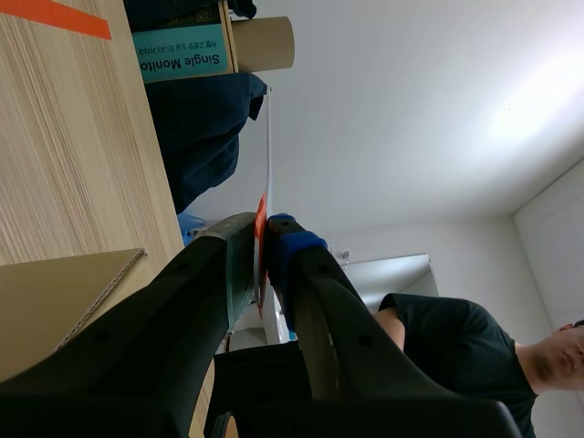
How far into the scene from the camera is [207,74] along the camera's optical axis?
52.6 centimetres

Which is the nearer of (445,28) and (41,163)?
(41,163)

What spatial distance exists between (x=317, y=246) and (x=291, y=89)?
1.230 m

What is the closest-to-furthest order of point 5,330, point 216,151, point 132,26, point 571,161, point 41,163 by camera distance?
1. point 5,330
2. point 41,163
3. point 132,26
4. point 216,151
5. point 571,161

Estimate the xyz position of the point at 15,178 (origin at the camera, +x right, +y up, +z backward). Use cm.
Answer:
(-18.0, 2.5, -22.5)

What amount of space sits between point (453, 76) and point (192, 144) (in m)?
1.045

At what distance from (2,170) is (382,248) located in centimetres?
240.3

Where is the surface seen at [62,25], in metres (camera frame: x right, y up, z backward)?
(-0.199, 0.163, -0.298)

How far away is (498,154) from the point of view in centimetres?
169.7

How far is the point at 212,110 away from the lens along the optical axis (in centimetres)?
52.5

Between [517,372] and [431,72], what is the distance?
0.944 metres

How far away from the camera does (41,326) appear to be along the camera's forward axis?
0.121 metres

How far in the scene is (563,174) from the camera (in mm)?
1891

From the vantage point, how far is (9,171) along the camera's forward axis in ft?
0.724

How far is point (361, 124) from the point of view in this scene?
1.447m

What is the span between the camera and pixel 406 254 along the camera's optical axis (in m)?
2.439

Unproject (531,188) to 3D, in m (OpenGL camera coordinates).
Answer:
(1.358, 0.166, -2.048)

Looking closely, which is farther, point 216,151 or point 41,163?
point 216,151

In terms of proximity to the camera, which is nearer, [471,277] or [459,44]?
[459,44]

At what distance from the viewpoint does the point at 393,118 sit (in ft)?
4.643

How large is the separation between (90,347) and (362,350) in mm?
47

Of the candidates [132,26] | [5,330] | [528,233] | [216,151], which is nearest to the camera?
[5,330]

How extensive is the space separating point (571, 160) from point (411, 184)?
78.9cm
